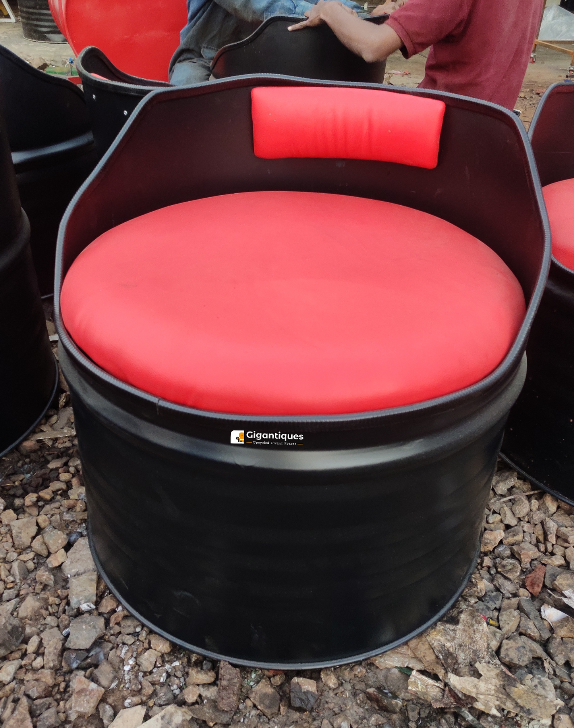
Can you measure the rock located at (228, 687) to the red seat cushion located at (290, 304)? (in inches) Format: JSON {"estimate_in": 21.1}
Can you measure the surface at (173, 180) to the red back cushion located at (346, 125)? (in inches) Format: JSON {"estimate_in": 10.5}
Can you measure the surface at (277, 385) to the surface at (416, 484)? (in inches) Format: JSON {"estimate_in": 8.7}
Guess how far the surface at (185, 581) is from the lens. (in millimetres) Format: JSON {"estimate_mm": 1160}
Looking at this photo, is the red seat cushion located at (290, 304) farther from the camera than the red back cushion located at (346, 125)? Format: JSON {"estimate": false}
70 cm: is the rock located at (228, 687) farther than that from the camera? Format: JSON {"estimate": true}
